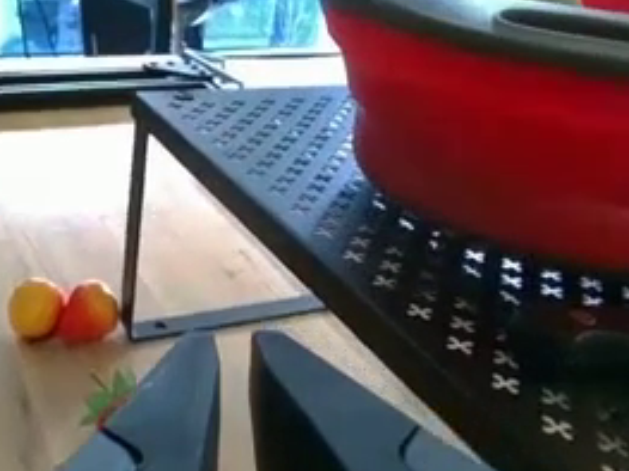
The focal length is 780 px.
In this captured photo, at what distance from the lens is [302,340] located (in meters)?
0.438

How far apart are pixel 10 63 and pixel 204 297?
48.2cm

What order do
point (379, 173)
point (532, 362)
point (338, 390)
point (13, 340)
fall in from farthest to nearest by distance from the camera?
point (13, 340) > point (379, 173) > point (532, 362) > point (338, 390)

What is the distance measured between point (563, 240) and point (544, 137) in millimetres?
41

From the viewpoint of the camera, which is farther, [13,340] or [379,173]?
[13,340]

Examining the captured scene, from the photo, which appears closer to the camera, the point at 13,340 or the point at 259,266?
the point at 13,340

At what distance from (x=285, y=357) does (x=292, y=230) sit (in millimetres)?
152

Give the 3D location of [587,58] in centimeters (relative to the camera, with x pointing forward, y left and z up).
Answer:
(17.1, -5.5, 3.6)

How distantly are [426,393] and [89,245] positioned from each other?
1.148 ft

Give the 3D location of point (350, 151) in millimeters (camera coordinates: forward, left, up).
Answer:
(319, -13, 34)

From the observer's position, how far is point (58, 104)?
738 mm

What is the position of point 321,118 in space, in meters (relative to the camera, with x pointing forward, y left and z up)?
(0.353, -0.002, 0.052)

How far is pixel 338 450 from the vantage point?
7.2cm

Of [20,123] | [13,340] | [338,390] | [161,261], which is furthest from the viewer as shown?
[20,123]

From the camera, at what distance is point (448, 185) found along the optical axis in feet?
0.776

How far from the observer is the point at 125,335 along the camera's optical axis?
41.2 cm

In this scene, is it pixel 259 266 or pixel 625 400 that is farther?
pixel 259 266

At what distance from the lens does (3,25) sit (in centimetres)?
320.9

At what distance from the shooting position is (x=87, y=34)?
328.5 cm

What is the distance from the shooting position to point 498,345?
0.203 m

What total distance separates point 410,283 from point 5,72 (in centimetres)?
66.4

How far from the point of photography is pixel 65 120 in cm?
70.7
